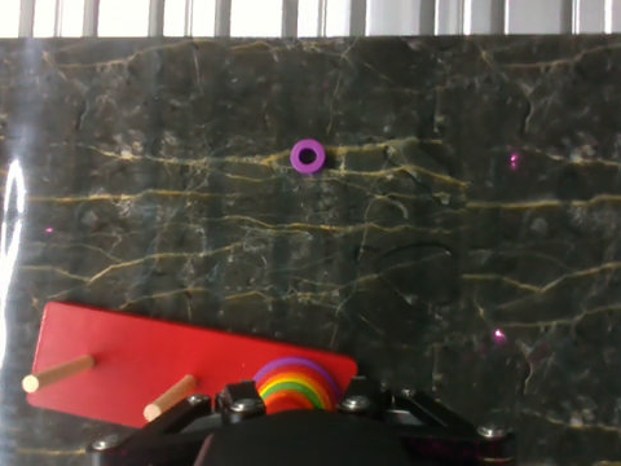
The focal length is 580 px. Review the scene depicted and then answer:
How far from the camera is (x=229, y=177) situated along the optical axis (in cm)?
33.8

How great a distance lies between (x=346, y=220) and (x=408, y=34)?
0.370 ft

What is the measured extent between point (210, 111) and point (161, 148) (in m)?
0.04

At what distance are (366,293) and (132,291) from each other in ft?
0.44

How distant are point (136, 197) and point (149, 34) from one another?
9.6cm

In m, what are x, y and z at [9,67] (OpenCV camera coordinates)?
(-0.178, -0.098, 0.348)

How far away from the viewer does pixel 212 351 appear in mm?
324

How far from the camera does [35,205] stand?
0.34 metres

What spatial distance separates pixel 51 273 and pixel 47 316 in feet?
0.09

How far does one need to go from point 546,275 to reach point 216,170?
0.640 ft

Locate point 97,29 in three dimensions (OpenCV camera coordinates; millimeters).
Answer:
(-126, -120, 346)

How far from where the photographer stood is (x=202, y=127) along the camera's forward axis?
0.34 m

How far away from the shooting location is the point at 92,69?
34.5 centimetres

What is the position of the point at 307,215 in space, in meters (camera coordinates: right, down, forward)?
(-0.002, -0.010, 0.334)

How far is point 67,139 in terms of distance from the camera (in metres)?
0.34

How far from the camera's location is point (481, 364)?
32.6cm

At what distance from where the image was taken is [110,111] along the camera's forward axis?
343mm

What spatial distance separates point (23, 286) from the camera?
342 mm
